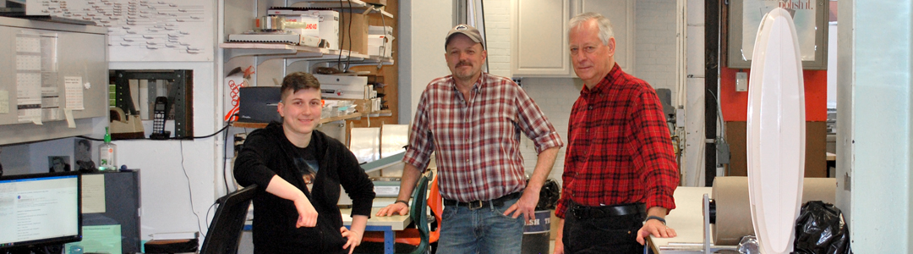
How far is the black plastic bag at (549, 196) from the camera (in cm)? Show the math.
Edge pixels: (552, 179), (543, 210)
Physical size ≈ 24.3 cm
Size in the image = √((552 − 543)² + (210 − 179)²) = 32 px
Focal length ≈ 680 px
Depth = focal length × physical size / size in the image = 680 × 24.3 / 32 = 516.4 cm
